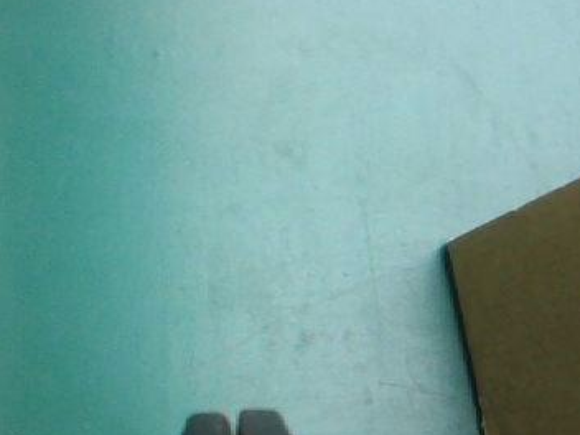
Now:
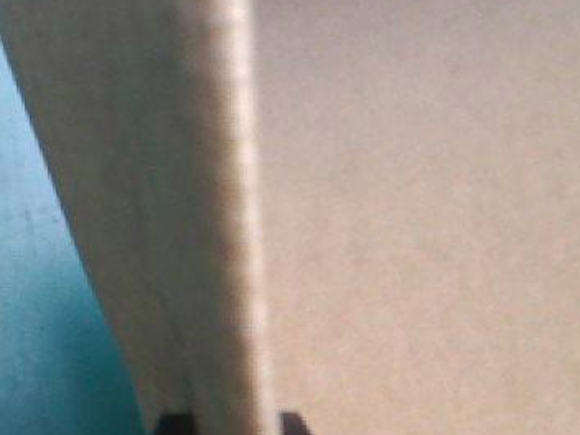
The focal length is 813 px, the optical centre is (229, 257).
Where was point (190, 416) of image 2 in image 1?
on the gripper
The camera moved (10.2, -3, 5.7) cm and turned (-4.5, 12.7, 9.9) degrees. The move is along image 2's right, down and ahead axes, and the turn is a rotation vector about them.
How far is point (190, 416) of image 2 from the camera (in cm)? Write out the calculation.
Same point in image 1: it moves with the camera, so can't triangulate
Estimated depth ≈ 11.3 cm
